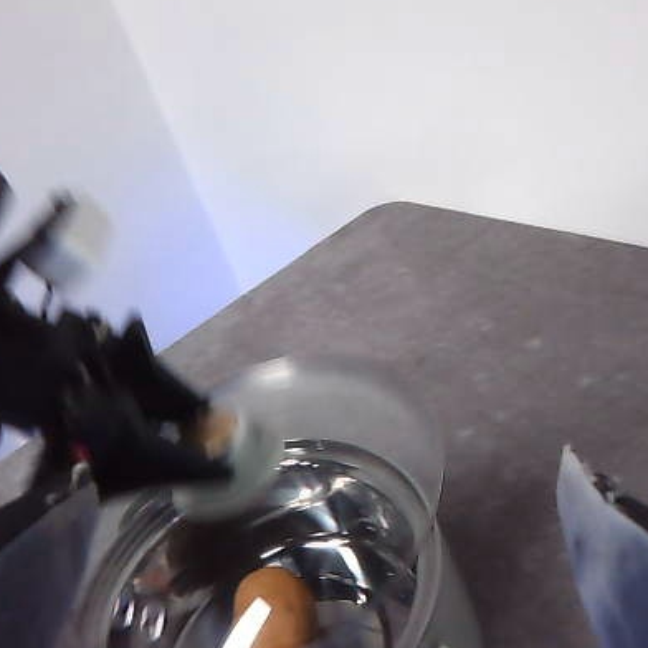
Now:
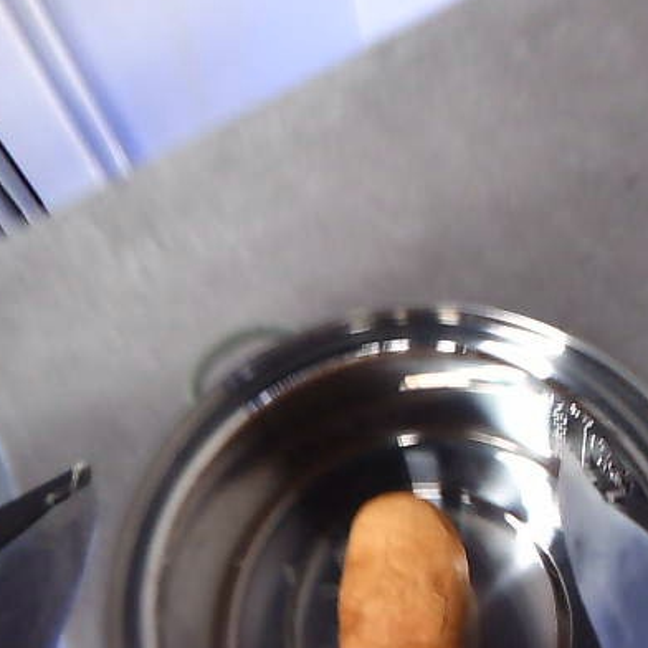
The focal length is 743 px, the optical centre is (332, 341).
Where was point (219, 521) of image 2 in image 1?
[142, 618]
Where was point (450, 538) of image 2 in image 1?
[295, 589]
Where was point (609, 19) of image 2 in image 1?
[396, 260]
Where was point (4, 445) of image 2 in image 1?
out of view
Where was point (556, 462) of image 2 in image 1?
[362, 532]
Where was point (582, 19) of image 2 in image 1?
[379, 263]
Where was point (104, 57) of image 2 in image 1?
hidden
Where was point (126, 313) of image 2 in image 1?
hidden
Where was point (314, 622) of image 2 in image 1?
out of view
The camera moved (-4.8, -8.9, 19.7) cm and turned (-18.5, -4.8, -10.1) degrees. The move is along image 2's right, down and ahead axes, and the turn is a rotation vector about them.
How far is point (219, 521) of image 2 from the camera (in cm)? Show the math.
Match in image 1: (142, 618)
Lens distortion: small
Without the rotation = (142, 618) rotated by (18.5, 4.8, 10.1) degrees = (194, 336)
Parallax in y = 336 - 521 = -185 px
Pixels from centre = 336 - 341 = -5 px
Depth = (focal length * move down - pixels from centre * move ahead) / parallax = (743 * (-8.9) - (-5) * 19.7) / (-185) = (-6612.7 - (-98.5)) / (-185) = -6514.2 / (-185) = 35.2 cm
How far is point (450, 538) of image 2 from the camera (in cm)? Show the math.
Match in image 1: (295, 589)
Lens distortion: small
Without the rotation = (295, 589) rotated by (18.5, 4.8, 10.1) degrees = (338, 337)
Parallax in y = 337 - 538 = -201 px
Pixels from centre = 337 - 341 = -4 px
Depth = (focal length * move down - pixels from centre * move ahead) / parallax = (743 * (-8.9) - (-4) * 19.7) / (-201) = (-6612.7 - (-78.8)) / (-201) = -6533.9 / (-201) = 32.5 cm
